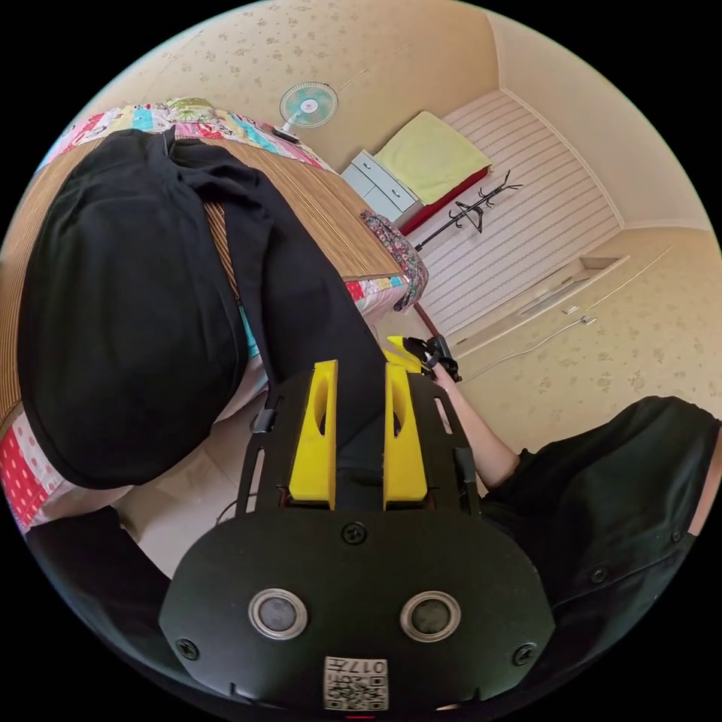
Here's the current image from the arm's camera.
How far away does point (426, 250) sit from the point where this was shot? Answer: 242 cm.
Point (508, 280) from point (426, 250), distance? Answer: 113 cm.
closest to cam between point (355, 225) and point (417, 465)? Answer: Point (417, 465).
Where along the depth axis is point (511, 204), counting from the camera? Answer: 167 cm.
